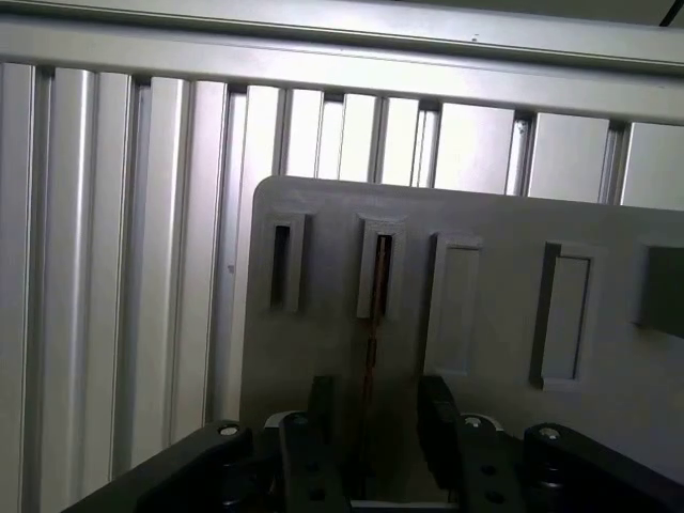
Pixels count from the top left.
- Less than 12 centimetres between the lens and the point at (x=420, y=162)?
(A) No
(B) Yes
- A
